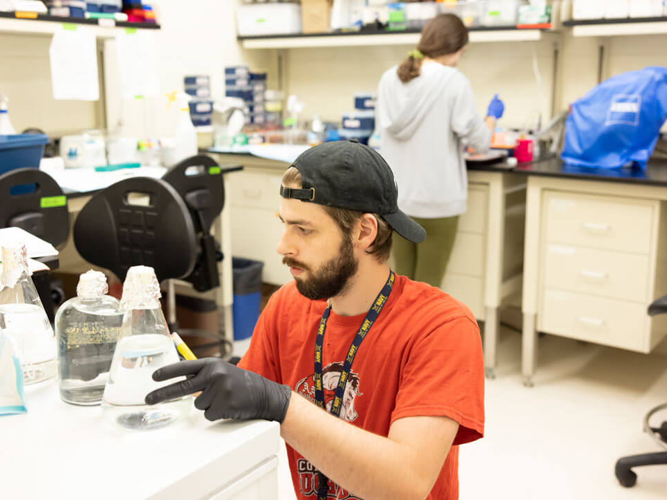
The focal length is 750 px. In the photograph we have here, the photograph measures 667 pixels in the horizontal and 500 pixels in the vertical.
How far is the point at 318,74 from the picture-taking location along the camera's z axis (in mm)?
4601

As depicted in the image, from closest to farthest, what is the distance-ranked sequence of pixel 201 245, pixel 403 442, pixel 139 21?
pixel 403 442 → pixel 201 245 → pixel 139 21

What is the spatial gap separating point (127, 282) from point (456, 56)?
246cm

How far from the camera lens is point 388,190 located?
1.16 metres

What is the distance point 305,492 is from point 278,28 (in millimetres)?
3558

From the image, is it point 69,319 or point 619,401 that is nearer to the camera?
point 69,319

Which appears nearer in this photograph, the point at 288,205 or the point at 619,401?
the point at 288,205

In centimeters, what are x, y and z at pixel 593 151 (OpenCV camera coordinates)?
(105, -40, 306)

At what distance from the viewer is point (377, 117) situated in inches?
135

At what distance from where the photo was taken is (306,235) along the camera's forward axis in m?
1.13

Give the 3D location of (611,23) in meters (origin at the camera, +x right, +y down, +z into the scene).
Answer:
(1.16, -0.95, 3.16)

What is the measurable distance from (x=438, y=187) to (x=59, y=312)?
222 centimetres

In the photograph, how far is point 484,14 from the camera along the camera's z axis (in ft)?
11.7

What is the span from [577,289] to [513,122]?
120cm

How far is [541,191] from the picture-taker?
119 inches

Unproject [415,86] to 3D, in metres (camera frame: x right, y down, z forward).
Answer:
(0.33, -0.66, 3.02)

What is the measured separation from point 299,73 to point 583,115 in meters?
2.11

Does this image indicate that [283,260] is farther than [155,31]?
No

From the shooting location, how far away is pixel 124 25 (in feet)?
11.1

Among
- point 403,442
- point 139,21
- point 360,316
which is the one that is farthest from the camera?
point 139,21

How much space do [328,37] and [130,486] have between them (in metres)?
3.60

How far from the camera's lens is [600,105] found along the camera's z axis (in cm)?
302

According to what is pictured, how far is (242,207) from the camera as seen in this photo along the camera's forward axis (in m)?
4.02
